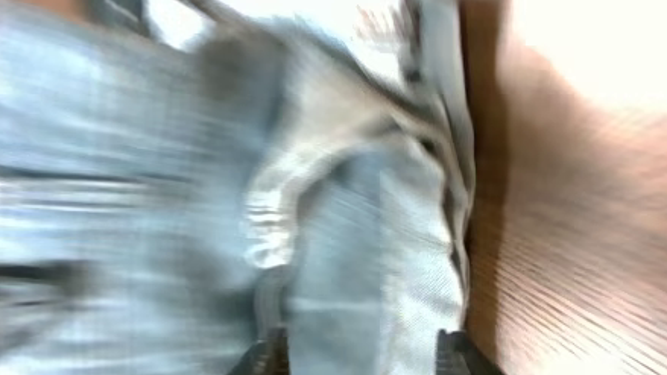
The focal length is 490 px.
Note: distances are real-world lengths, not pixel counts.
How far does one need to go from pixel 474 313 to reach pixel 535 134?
0.162 feet

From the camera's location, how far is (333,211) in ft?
0.49

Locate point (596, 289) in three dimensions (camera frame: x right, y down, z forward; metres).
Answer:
(0.051, 0.020, 0.091)

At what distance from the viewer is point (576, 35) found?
3.42 inches

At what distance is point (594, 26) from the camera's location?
8.3 cm

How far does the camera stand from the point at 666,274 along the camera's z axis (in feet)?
0.26

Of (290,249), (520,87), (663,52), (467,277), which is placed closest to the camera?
(663,52)

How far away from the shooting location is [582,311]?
0.10 meters

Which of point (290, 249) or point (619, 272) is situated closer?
point (619, 272)

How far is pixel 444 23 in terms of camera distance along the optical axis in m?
0.11

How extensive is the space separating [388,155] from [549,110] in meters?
0.04

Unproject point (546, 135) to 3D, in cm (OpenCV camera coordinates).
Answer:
(4.3, -1.0, 9.6)

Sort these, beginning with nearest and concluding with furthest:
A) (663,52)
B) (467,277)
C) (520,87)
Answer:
(663,52) < (520,87) < (467,277)

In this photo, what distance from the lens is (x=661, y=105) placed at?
7.6 cm

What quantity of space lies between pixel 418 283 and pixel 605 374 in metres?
0.05

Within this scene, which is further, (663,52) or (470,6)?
(470,6)

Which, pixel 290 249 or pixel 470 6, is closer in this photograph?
pixel 470 6

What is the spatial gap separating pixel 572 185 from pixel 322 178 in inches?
2.94

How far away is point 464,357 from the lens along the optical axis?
7.7cm

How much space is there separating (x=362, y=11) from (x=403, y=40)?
0.02m

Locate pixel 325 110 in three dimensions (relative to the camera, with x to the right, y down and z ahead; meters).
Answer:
(-0.002, -0.022, 0.138)

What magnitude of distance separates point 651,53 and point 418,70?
49mm

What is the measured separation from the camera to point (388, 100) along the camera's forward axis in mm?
119
